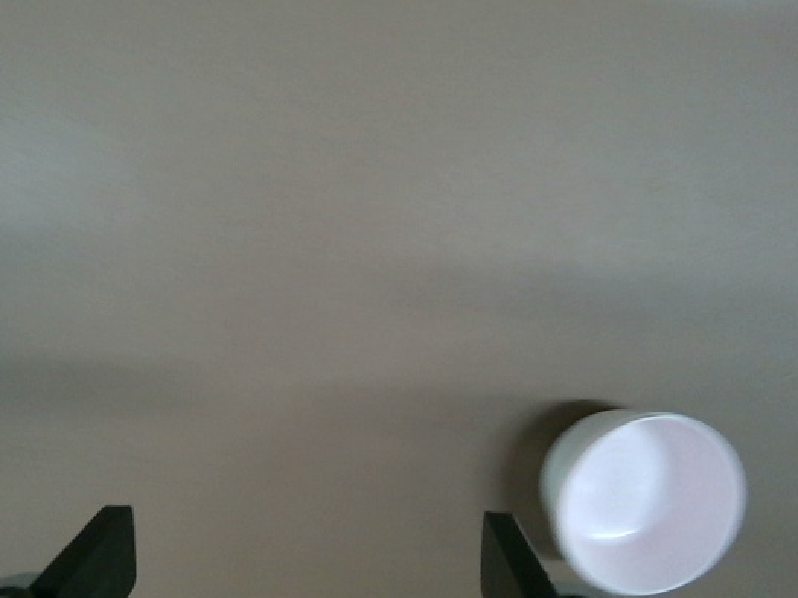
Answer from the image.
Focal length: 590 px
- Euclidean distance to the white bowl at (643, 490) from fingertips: 31 cm
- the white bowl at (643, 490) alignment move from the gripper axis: 21 cm to the right, then 7 cm down
